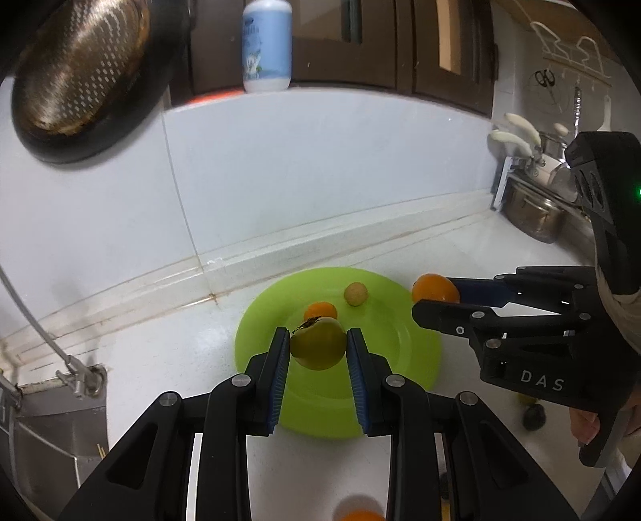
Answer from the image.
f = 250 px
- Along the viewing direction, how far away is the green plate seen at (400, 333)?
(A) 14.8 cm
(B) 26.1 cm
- (B) 26.1 cm
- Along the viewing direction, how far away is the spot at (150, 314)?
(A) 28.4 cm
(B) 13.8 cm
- (A) 28.4 cm
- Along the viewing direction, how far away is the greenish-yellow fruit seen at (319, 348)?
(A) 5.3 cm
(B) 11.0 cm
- (B) 11.0 cm
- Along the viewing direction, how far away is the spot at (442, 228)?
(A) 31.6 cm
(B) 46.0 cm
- (B) 46.0 cm
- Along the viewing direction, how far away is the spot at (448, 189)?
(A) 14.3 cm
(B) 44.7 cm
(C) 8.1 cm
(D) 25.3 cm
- (B) 44.7 cm
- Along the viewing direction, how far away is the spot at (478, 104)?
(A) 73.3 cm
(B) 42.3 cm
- (B) 42.3 cm
